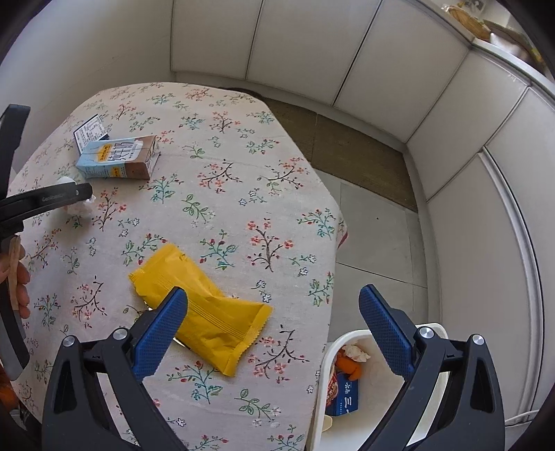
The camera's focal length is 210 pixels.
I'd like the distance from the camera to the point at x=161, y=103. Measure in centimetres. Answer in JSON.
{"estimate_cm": 29.8}
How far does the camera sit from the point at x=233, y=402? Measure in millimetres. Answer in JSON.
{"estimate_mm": 141}
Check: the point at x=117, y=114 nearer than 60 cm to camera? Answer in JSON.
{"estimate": true}
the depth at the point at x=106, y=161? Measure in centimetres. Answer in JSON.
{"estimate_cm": 19.7}
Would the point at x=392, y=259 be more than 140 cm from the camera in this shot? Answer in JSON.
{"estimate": false}
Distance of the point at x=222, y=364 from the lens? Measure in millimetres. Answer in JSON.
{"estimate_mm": 151}
